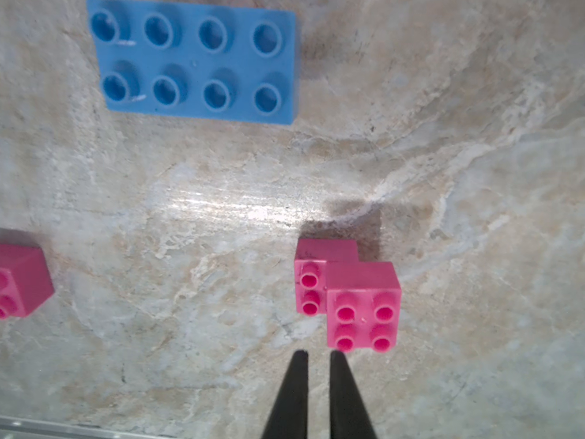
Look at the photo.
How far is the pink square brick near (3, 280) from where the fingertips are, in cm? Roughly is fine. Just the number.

18

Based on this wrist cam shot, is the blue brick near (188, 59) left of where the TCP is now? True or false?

True

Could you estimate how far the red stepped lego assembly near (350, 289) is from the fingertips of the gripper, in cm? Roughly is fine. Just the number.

3

